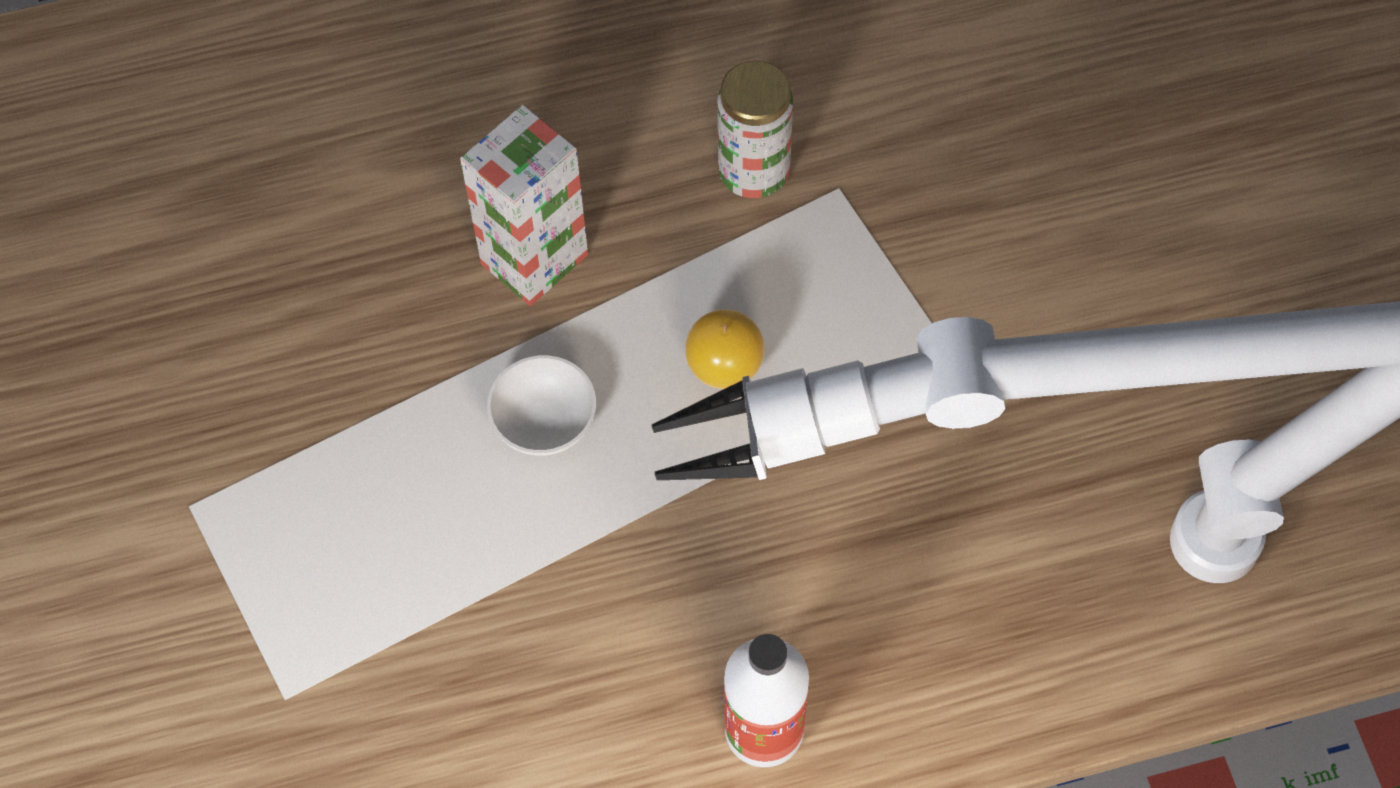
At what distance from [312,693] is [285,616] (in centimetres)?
7.6

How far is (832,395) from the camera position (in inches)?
66.92

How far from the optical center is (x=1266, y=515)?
73.15 inches

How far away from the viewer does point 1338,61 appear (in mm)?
2219

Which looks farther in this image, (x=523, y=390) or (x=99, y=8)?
(x=99, y=8)

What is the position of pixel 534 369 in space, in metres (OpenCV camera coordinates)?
(-0.151, -0.022, 2.055)

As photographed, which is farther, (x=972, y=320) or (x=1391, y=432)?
(x=1391, y=432)

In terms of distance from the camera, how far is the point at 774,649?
5.746ft

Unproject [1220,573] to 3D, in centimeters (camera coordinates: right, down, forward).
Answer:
(45.1, 15.5, 195.2)

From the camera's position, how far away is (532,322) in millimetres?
2099

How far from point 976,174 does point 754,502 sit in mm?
405

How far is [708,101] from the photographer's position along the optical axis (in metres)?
2.206

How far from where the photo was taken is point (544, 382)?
206.0 cm

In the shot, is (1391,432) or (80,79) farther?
(80,79)

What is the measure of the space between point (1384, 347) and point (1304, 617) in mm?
396

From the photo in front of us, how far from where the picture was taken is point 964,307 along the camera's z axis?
2101mm

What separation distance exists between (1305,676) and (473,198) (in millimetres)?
837
